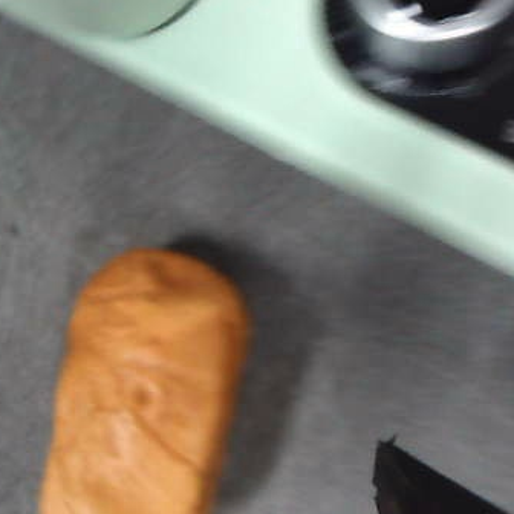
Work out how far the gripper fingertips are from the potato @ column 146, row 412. The fingertips are 0.057 meters from the potato @ column 146, row 412.
